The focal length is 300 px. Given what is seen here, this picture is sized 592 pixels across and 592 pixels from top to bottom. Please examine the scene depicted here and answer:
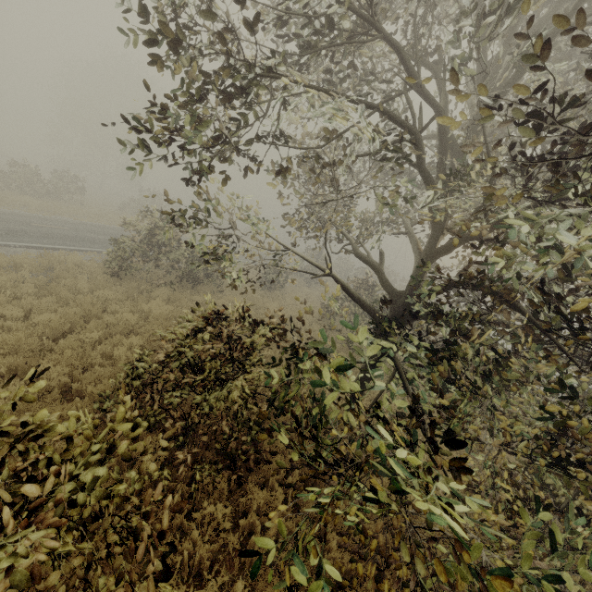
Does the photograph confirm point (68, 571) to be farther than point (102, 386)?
No

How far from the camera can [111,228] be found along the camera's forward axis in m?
21.9

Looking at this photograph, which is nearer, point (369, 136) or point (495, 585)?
point (495, 585)

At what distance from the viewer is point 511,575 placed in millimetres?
1884

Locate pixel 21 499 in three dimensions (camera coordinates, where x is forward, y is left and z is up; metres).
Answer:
(2.35, 2.17, -1.61)

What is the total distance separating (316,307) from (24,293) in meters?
13.5

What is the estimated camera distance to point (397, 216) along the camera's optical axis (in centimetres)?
826

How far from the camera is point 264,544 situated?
2602 mm

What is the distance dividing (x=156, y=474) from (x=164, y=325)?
5.31 m

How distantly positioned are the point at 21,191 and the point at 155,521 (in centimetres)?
2939

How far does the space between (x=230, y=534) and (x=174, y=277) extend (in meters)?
12.6

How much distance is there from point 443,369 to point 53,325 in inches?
356

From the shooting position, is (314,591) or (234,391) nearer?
(314,591)

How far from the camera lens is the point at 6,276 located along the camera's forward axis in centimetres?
931

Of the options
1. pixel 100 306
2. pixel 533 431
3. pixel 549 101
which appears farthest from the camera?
pixel 100 306

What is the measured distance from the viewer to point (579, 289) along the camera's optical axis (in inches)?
150

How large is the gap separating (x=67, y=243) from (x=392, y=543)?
17774 millimetres

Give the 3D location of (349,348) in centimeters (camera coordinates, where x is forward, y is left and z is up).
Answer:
(1339, -241, -236)

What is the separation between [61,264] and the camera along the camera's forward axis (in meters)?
11.4

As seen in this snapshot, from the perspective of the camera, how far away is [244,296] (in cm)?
1625

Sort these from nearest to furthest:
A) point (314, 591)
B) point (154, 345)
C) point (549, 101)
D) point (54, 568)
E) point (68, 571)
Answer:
point (68, 571)
point (54, 568)
point (314, 591)
point (549, 101)
point (154, 345)

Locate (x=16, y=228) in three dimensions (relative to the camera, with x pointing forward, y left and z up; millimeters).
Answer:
(14352, 13567, 3296)

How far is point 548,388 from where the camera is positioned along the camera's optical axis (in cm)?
279
